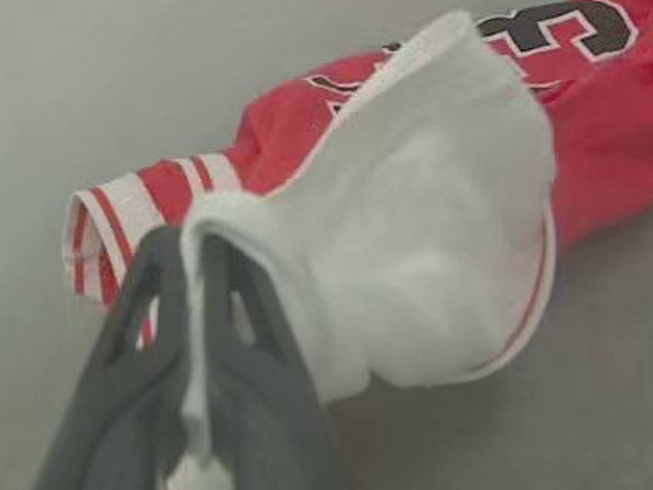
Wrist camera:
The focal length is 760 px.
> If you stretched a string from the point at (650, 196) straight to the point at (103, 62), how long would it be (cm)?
27.9 centimeters
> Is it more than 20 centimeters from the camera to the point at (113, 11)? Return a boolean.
True
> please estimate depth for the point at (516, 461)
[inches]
8.3 inches
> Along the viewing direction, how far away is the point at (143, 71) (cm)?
41.3 centimeters
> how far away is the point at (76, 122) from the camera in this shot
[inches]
16.2 inches
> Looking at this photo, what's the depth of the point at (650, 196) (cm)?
26.0 centimeters
